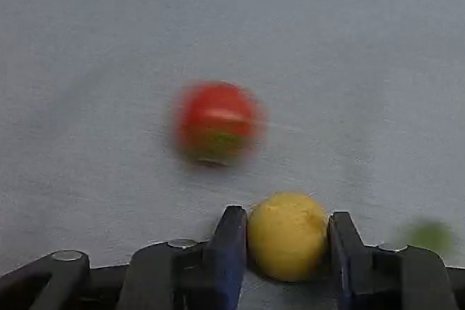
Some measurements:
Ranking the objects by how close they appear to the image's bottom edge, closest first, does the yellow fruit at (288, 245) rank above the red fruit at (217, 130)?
yes
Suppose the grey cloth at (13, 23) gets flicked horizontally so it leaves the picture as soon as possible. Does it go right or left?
left
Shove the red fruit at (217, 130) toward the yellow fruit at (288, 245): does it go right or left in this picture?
right
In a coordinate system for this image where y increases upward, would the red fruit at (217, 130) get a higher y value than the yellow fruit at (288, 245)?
yes
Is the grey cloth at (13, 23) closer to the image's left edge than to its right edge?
yes
